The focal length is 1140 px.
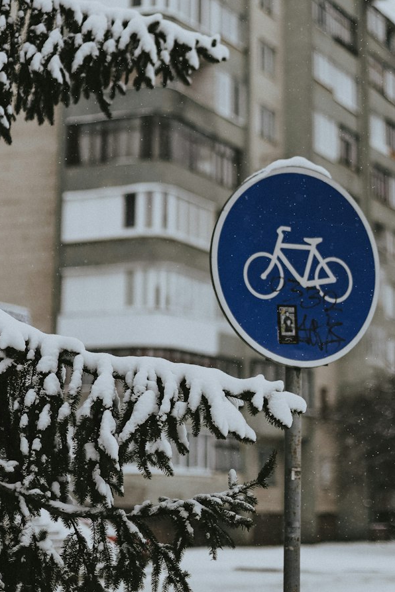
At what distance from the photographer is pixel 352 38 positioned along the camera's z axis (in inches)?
1682

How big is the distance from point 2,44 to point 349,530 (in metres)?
36.6

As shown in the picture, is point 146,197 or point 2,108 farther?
point 146,197

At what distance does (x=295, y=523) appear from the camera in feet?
13.4

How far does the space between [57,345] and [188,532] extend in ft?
2.67

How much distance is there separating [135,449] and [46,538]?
522 mm

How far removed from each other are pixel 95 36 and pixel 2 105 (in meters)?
0.51

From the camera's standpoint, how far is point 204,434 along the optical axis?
88.7ft

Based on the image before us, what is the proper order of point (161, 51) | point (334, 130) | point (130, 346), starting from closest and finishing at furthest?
point (161, 51) < point (130, 346) < point (334, 130)

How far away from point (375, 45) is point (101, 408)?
43.0 metres

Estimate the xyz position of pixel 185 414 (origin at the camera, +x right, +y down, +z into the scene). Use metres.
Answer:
(-0.04, 0.41, 3.98)

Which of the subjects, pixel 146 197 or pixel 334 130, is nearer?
pixel 146 197

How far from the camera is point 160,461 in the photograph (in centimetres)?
405

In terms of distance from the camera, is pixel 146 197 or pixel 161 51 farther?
pixel 146 197

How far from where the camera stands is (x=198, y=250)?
32.6 metres

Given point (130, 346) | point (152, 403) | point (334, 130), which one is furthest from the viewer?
point (334, 130)

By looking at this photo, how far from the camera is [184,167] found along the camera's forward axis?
106ft

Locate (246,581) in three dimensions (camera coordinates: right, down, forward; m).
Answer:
(0.82, 4.74, 19.36)

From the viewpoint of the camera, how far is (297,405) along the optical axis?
395 centimetres

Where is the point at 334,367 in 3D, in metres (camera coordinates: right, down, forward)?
(4.76, 2.50, 39.92)

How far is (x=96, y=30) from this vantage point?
4.75 m

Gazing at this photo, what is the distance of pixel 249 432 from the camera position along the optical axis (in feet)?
12.5

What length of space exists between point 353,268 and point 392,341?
135ft
